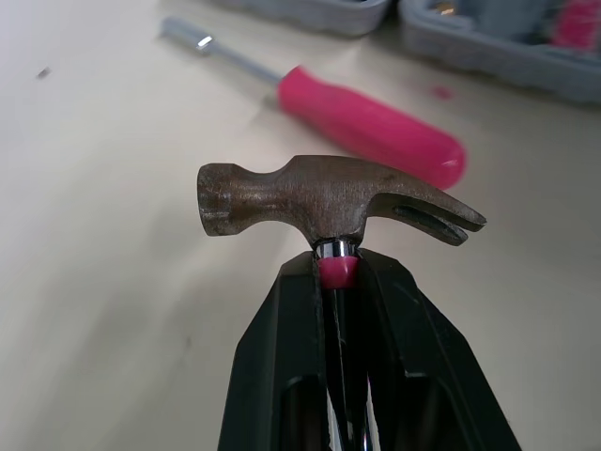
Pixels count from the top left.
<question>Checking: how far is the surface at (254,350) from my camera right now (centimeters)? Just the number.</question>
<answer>6</answer>
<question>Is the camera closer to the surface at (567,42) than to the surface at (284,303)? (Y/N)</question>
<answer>N</answer>
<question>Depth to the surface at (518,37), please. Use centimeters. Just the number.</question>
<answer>16</answer>
